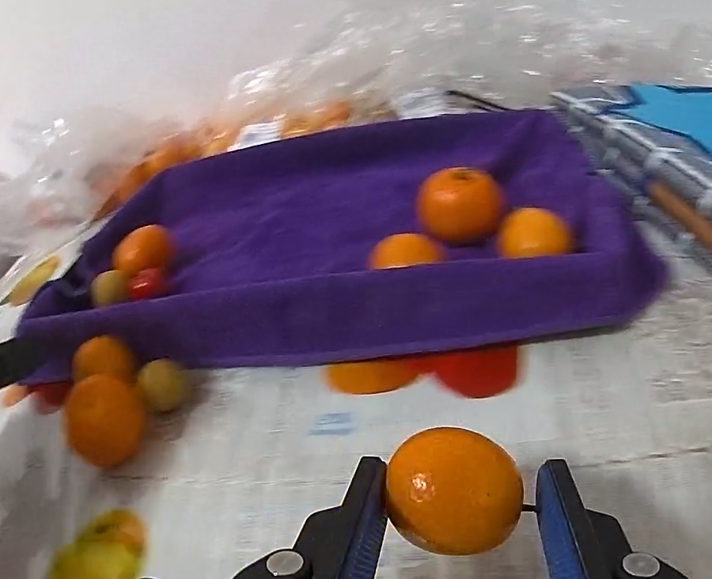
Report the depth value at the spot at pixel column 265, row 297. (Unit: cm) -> About 20.0 centimeters
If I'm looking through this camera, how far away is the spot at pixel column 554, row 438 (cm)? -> About 15.1 centimeters
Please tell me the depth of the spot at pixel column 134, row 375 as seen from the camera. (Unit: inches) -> About 8.8 inches
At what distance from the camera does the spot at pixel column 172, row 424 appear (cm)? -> About 20.4 centimeters
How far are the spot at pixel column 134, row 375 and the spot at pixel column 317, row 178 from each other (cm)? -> About 20.7 centimeters
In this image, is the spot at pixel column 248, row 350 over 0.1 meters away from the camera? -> Yes
